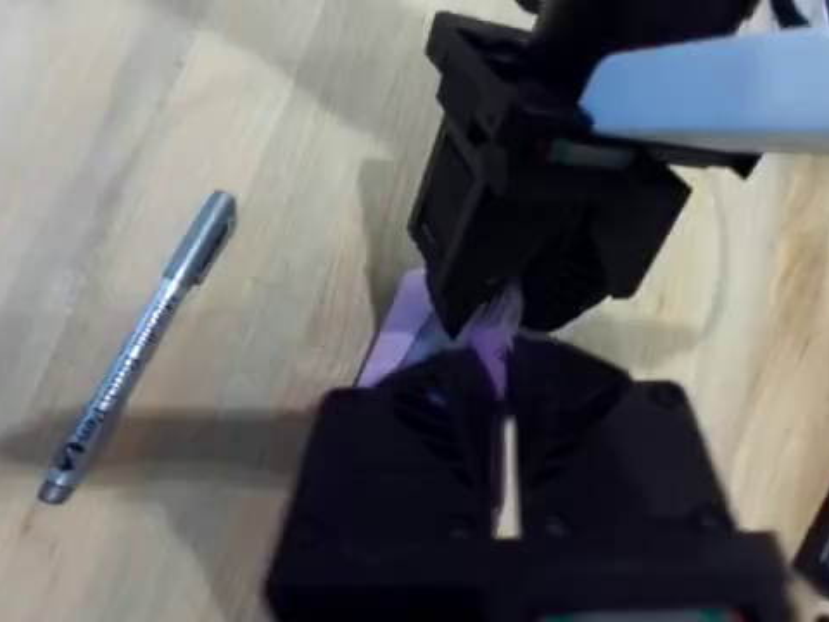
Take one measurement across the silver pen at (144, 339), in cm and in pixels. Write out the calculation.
Actual size ≈ 14.3 cm
Opposite edges: (47, 502), (231, 195)
Size in pixels = sqrt((231 - 47)^2 + (502 - 195)^2) = 358 px
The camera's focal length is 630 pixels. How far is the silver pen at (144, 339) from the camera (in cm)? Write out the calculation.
Depth = focal length * actual size / size in pixels = 630 * 14.3 / 358 = 25.2 cm
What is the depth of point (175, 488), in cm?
27.1
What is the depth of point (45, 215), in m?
0.262
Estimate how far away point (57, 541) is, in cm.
25.3
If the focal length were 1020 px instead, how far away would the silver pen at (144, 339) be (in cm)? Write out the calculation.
Depth = focal length * actual size / size in pixels = 1020 * 14.3 / 358 = 40.7 cm
